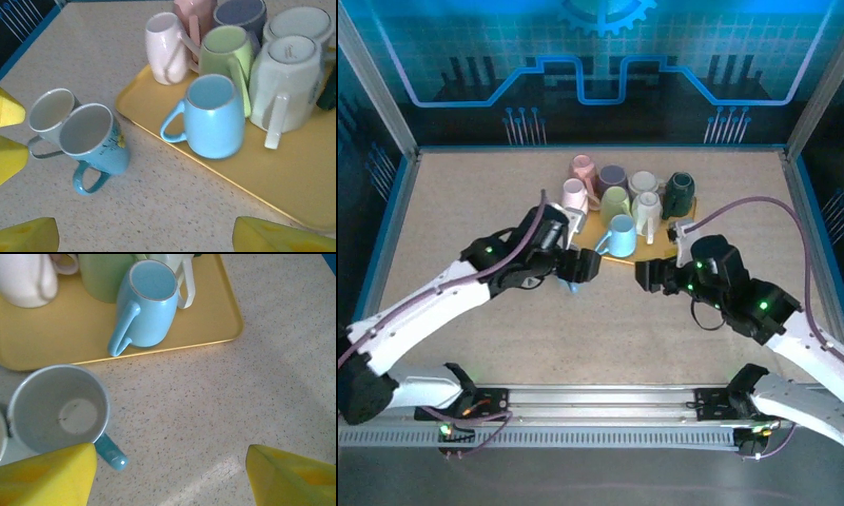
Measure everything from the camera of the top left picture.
(1) What's the range from the camera to the cream mug seen at (45, 111)?
Solution: 39.4 centimeters
(2) How far from the camera would you say the dark violet mug seen at (241, 13) is?
Solution: 35.5 centimeters
